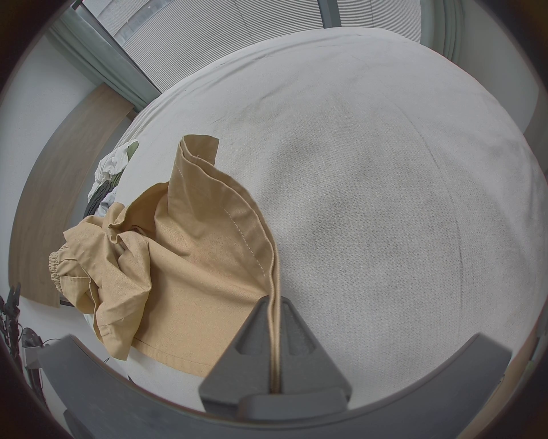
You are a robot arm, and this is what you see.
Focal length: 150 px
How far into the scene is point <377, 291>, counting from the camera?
Around 7.5 cm
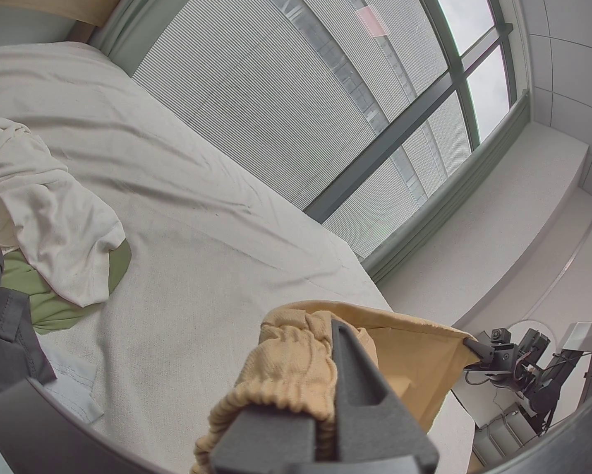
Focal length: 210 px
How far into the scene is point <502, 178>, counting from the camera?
Around 149.4 cm
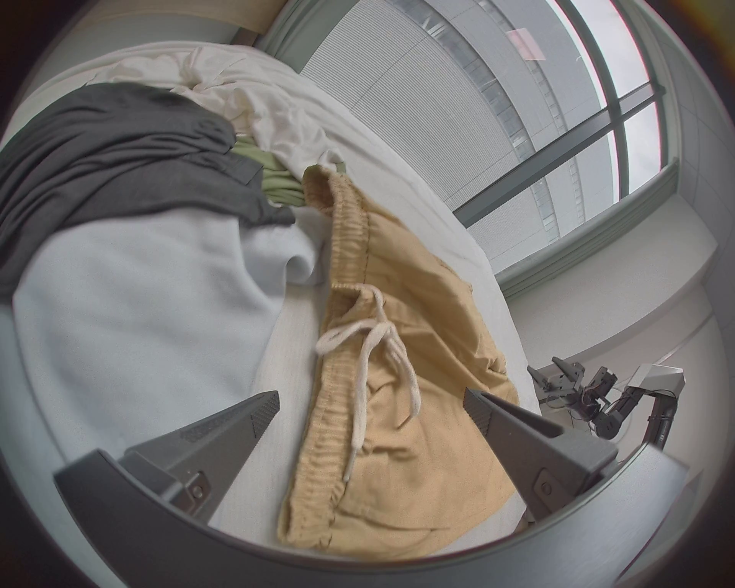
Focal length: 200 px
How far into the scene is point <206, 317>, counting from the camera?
Around 8.3 cm
